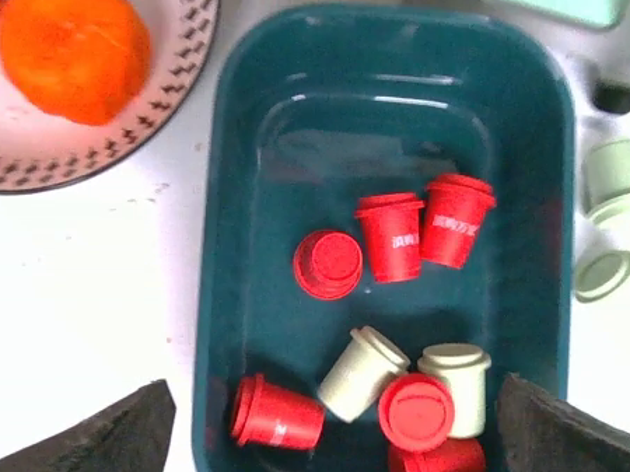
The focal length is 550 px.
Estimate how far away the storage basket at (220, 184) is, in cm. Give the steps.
Physical span ≈ 16.1 cm
Edges: (201, 271), (570, 292)
Span in pixels = sqrt((570 - 201)^2 + (292 - 271)^2) = 370 px
Depth = focal length * physical span / span in pixels = 550 * 16.1 / 370 = 23.9 cm
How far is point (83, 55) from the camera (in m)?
0.248
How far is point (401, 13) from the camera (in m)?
0.246
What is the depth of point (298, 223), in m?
0.300
